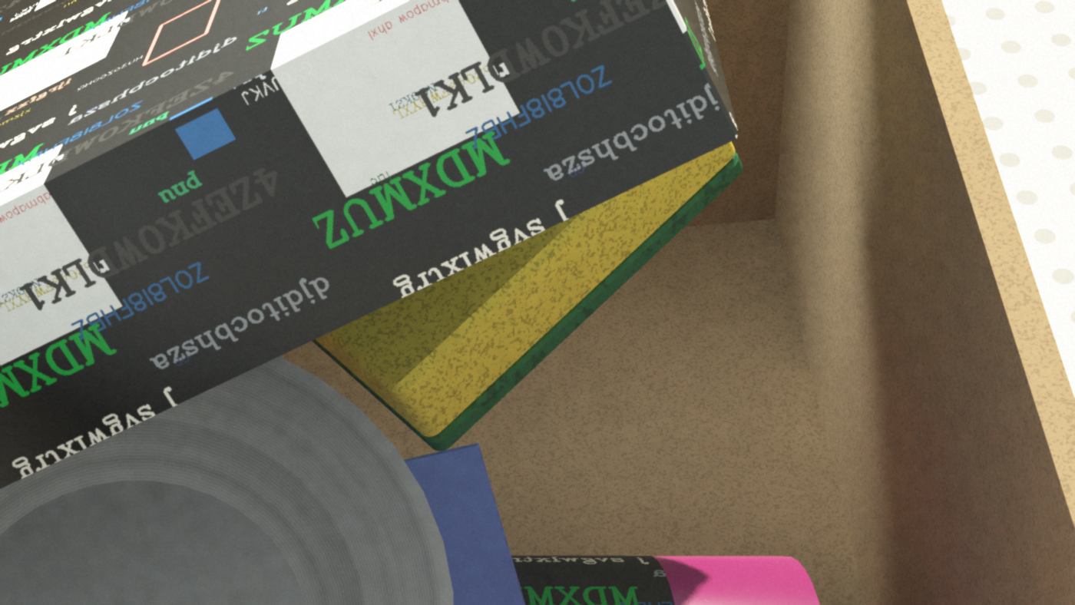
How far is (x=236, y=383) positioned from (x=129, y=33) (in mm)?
90

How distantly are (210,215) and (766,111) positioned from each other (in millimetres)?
396

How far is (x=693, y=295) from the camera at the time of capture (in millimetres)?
826

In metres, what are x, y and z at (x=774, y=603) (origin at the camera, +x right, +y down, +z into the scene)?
(0.064, 0.081, 0.628)

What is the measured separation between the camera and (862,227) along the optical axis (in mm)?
684

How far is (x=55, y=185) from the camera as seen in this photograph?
1.451ft

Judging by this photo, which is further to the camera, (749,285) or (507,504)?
(749,285)

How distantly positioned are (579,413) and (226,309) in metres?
0.347

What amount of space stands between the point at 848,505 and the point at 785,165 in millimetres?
131

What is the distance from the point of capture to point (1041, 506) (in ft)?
1.668

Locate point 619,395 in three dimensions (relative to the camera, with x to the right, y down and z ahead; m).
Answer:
(0.028, 0.032, 0.796)

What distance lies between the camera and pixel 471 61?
43.3cm

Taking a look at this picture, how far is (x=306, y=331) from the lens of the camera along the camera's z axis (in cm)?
45.5

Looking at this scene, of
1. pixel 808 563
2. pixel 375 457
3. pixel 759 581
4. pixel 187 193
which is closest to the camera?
pixel 187 193

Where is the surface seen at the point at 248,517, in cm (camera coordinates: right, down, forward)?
(-6.9, 5.1, 55.6)

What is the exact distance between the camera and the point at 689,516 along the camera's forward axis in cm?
76.0

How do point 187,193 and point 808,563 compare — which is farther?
point 808,563

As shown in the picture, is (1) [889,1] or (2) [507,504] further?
(2) [507,504]

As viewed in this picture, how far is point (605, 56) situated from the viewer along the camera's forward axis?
433mm

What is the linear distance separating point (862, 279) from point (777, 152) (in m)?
0.143

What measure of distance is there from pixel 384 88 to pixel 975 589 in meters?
0.228

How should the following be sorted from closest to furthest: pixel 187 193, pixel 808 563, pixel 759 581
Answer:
1. pixel 187 193
2. pixel 759 581
3. pixel 808 563

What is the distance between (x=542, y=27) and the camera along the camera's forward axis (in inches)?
16.94
